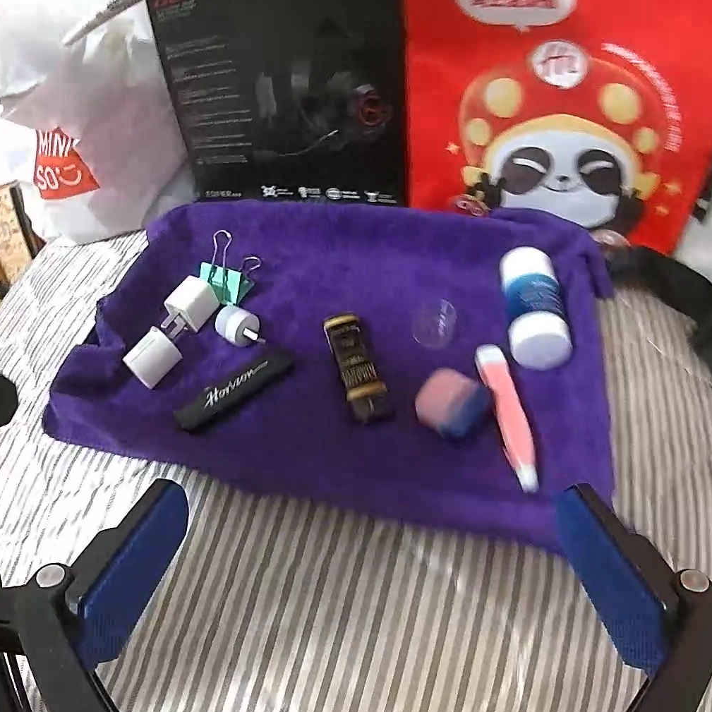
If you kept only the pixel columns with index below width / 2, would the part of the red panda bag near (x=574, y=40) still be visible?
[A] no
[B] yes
A
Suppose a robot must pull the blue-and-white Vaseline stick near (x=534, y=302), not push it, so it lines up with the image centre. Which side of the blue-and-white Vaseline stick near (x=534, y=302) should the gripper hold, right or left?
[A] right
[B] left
B
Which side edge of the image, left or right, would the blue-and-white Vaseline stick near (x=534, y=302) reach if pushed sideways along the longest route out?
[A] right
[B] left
B
